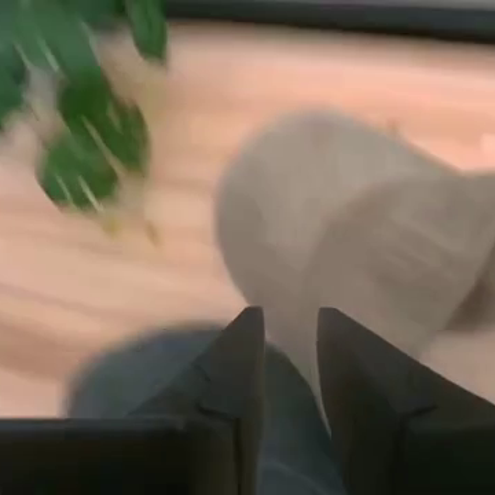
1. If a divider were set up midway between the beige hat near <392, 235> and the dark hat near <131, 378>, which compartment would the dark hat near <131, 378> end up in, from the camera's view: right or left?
Left
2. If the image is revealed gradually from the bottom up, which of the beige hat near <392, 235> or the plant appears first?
The beige hat
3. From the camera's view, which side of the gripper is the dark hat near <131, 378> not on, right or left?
Right
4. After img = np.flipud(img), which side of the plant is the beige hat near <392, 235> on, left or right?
Right
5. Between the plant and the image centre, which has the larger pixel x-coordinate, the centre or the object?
The centre
